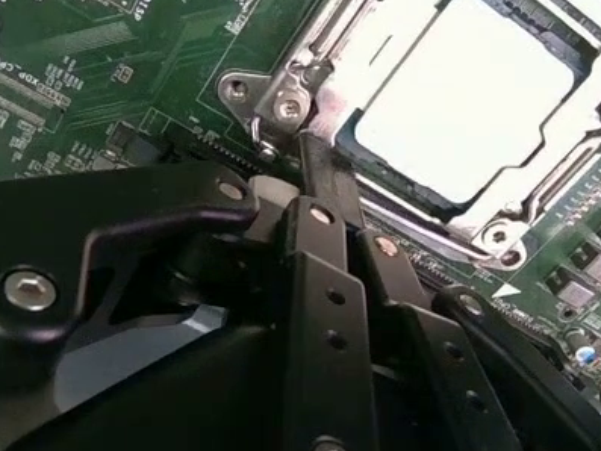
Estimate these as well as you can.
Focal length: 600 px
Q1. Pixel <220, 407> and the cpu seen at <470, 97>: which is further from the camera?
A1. cpu seen at <470, 97>

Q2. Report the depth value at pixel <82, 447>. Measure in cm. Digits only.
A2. 6.1

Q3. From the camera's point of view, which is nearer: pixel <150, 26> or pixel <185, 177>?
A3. pixel <185, 177>

